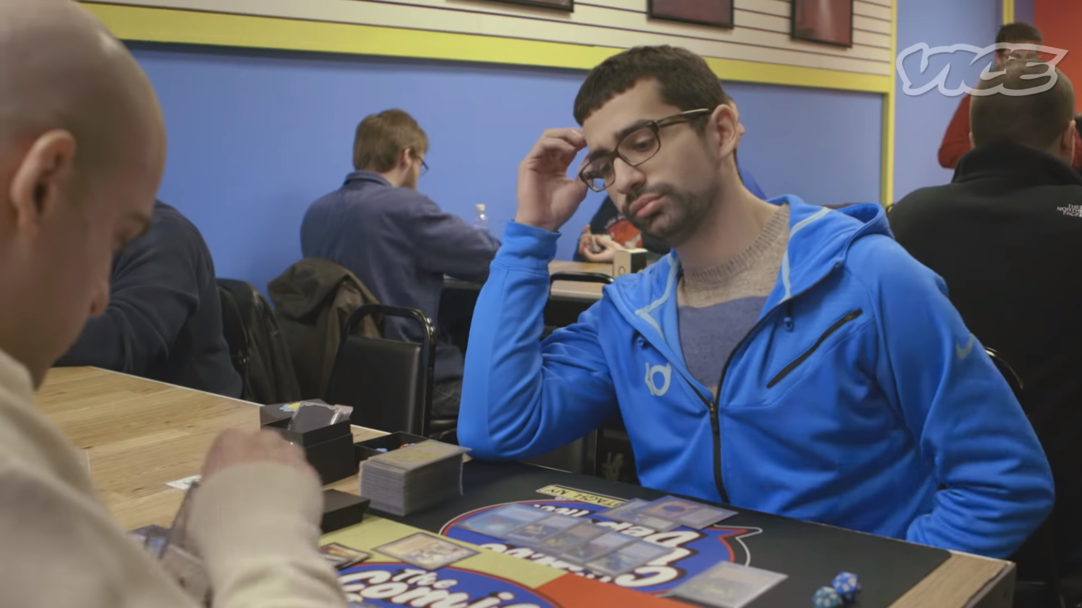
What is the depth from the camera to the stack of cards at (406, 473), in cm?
129.8
